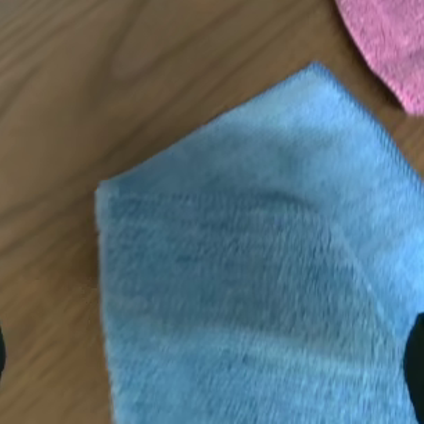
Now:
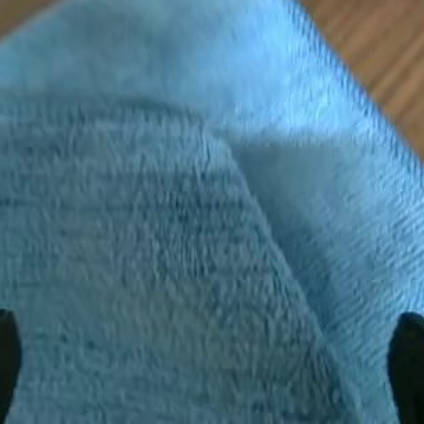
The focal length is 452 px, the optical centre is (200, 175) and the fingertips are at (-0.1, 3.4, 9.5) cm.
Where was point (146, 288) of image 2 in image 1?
[289, 321]
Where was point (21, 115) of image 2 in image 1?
[201, 202]
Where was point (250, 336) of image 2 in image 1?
[361, 355]
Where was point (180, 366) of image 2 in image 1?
[312, 374]
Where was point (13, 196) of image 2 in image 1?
[193, 255]
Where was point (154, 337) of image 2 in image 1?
[293, 353]
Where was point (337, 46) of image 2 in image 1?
[411, 160]
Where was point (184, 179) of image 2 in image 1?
[316, 250]
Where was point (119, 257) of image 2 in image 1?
[270, 299]
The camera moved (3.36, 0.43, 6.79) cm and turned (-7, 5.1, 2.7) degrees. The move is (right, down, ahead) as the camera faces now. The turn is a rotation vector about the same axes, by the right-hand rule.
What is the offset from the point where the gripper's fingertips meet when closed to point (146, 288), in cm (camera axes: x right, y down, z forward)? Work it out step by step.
Match in image 1: (289, 321)
Lens distortion: small
Corrected for the turn = (289, 321) rotated by (7, -5.1, -2.7) degrees = (251, 257)
Parallax in x = 251 - 146 = 105 px
Pixels from centre = 251 - 200 = 51 px
Depth = (focal length * move right - pixels from centre * move ahead) / parallax = (452 * 3.36 - 51 * 6.79) / 105 = (1518.72 - 346.29) / 105 = 1172.43 / 105 = 11.2 cm
Right of the camera = (x - centre x) * depth / focal length = (146 - 200) * 11.2 / 452 = -1.3 cm
Down from the camera = (y - centre y) * depth / focal length = (288 - 175) * 11.2 / 452 = 2.8 cm
From the fingertips = (right, down, depth) - fingertips = (-1.3, 2.8, 11.2) - (-0.1, 3.4, 9.5) = (-1.2, -0.6, 1.7) cm
Would closing now pinch that exact spot? no
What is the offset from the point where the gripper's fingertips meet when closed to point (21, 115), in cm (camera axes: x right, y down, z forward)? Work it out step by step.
Match in image 1: (201, 202)
Lens distortion: small
Corrected for the turn = (201, 202) rotated by (7, -5.1, -2.7) degrees = (161, 148)
Parallax in x = 161 - 21 = 140 px
Pixels from centre = 161 - 200 = -39 px
Depth = (focal length * move right - pixels from centre * move ahead) / parallax = (452 * 3.36 - (-39) * 6.79) / 140 = (1518.72 - (-264.81)) / 140 = 1783.53 / 140 = 12.7 cm
Right of the camera = (x - centre x) * depth / focal length = (21 - 200) * 12.7 / 452 = -5.0 cm
Down from the camera = (y - centre y) * depth / focal length = (115 - 175) * 12.7 / 452 = -1.7 cm
From the fingertips = (right, down, depth) - fingertips = (-5.0, -1.7, 12.7) - (-0.1, 3.4, 9.5) = (-4.9, -5.1, 3.2) cm
Would closing now pinch that exact spot? no
